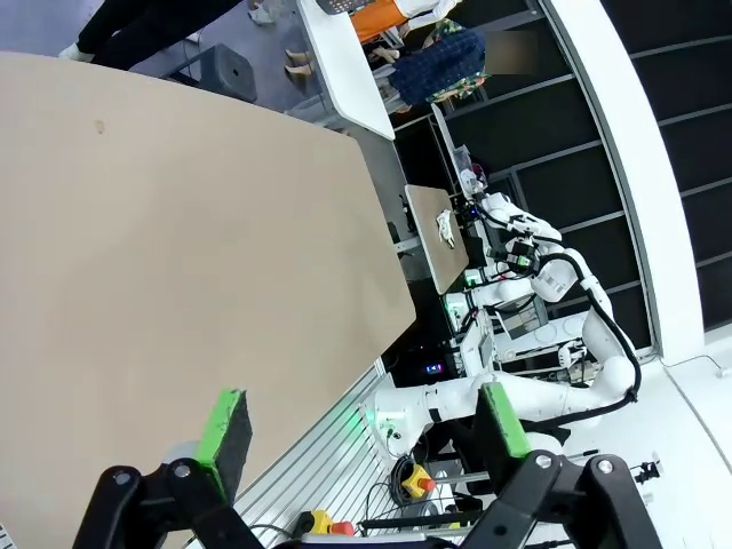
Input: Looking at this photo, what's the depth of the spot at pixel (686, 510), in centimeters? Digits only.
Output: 174.4
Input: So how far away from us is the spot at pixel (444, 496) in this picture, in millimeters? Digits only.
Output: 1318
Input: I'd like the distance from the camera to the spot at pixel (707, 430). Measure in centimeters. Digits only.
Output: 230.5
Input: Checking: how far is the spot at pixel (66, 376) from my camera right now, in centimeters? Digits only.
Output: 31.9
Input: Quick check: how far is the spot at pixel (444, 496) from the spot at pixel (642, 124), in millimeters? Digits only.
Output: 4058
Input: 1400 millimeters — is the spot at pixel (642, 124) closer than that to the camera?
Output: no
